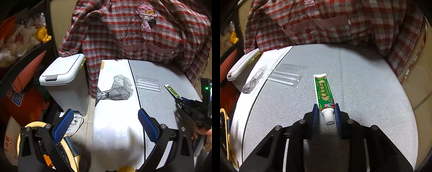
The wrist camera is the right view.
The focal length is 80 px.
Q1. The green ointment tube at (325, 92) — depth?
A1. 14.8 centimeters.

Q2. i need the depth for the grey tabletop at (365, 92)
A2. 15.2 centimeters.

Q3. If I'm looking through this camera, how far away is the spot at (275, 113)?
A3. 12.4 centimeters.

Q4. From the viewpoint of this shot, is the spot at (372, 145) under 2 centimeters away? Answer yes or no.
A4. No.

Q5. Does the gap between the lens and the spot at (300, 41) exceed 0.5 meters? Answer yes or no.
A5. No.

